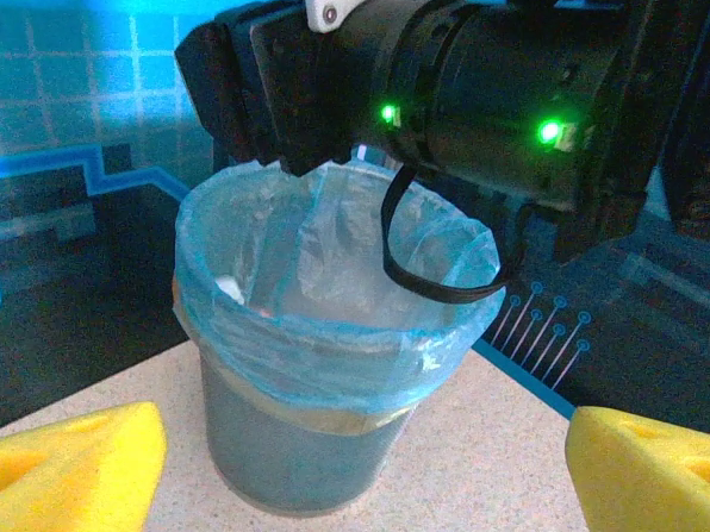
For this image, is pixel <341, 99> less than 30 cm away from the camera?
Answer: Yes
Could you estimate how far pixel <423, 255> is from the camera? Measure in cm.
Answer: 46 cm
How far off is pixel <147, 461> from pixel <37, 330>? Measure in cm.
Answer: 46 cm
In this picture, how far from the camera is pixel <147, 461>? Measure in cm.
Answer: 9 cm
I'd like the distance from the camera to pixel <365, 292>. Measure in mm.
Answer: 500 mm
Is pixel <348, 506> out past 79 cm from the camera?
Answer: No
